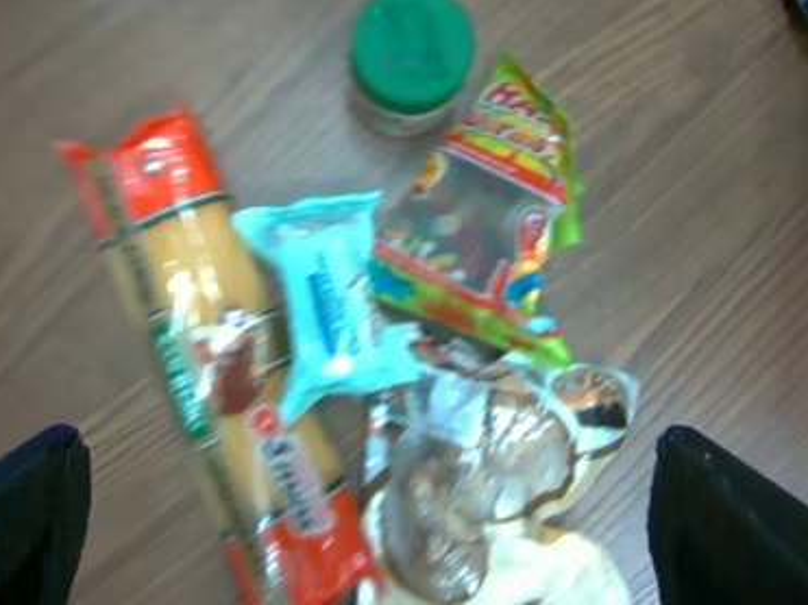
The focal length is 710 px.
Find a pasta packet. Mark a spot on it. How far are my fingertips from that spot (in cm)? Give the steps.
Where the fingertips would meet: at (352, 465), depth ≈ 9.5 cm
Pasta packet: at (277, 497), depth ≈ 38.7 cm
Ahead = object depth − fingertip depth = 38.7 − 9.5 = 29.2 cm
Right of the fingertips ≈ -4.4 cm
Down from the fingertips ≈ 12.1 cm
Straight-line distance = √(ahead² + right² + down²) = √(29.2² + (-4.4)² + 12.1²) = 31.9 cm
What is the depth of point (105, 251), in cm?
41.7
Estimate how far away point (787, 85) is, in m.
0.46
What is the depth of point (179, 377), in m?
0.40
